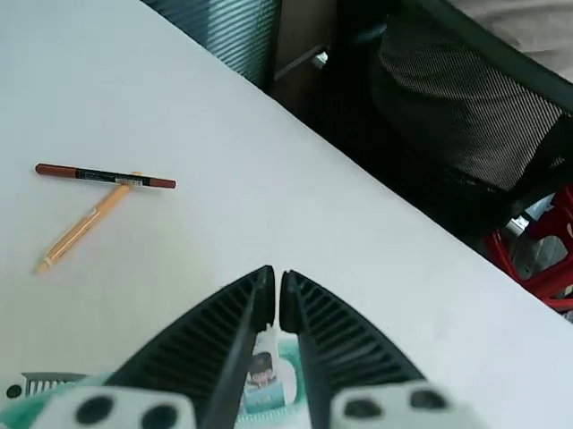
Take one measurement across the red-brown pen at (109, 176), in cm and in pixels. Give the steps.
Actual span ≈ 13.3 cm
Edge pixels: (36, 168), (175, 185)
Apparent span = sqrt((175 - 36)^2 + (185 - 168)^2) = 140 px
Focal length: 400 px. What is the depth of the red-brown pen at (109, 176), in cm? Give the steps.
Depth = focal length * actual span / apparent span = 400 * 13.3 / 140 = 38.0 cm
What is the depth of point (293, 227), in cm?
45.4
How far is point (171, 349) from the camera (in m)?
0.095
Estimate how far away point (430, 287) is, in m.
0.462
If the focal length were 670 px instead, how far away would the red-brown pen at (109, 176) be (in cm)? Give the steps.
Depth = focal length * actual span / apparent span = 670 * 13.3 / 140 = 63.6 cm
